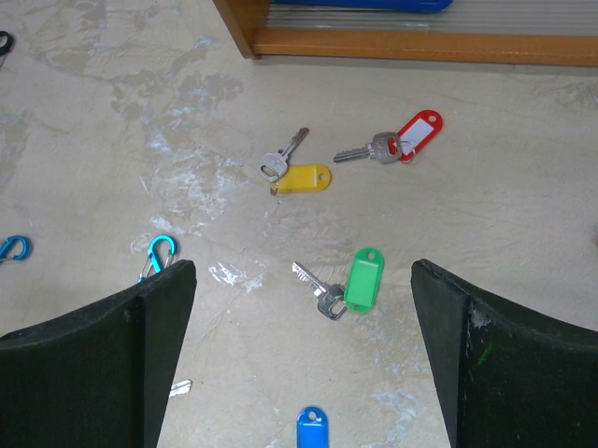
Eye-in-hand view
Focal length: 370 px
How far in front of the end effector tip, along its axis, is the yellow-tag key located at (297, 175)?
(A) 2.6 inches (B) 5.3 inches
(B)
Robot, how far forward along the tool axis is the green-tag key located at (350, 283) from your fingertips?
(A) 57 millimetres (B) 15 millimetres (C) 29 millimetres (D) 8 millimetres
(A)
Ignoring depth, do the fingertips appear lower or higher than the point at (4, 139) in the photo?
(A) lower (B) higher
(A)
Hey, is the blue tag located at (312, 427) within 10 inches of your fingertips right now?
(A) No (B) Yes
(B)
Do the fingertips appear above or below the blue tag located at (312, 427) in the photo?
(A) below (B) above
(B)
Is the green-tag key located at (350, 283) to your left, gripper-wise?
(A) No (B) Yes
(A)
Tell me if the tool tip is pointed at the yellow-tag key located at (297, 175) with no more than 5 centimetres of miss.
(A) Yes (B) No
(B)
